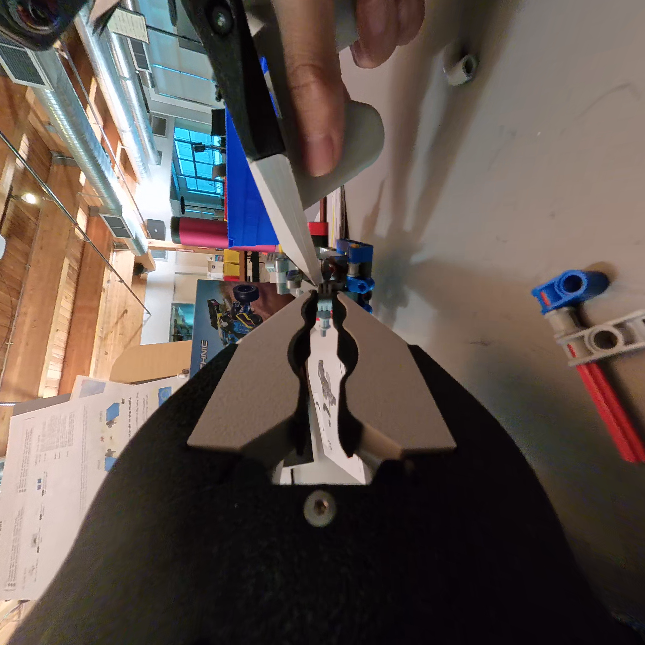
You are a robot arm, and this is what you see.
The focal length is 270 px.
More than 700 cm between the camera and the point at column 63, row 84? Nope.
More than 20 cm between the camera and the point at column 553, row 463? Nope.
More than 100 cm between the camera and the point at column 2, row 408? Yep.
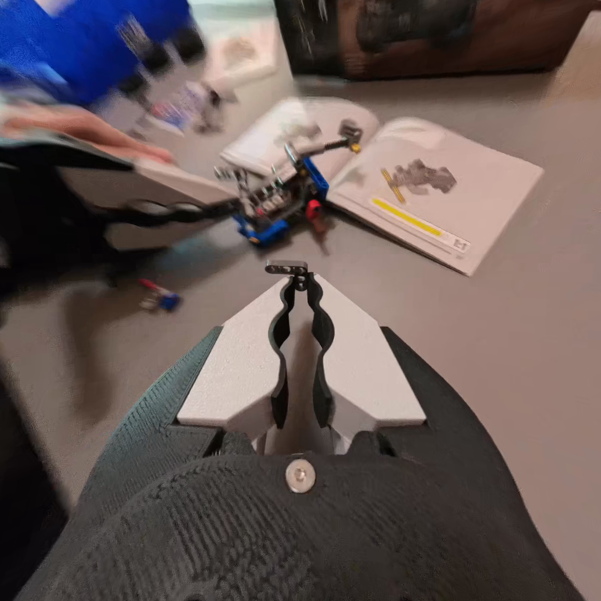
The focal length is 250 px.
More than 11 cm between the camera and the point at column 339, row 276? Yep.
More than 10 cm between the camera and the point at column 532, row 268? Yep.
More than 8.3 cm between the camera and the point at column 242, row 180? Yep.
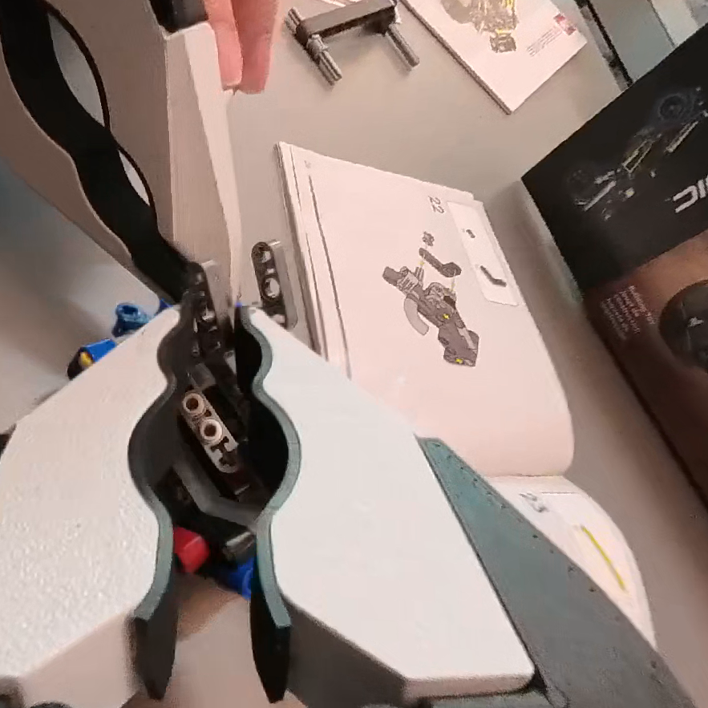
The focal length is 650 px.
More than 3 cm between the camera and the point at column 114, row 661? Yep.
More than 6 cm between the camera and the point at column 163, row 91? Yep.
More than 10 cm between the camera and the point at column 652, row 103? Yep.
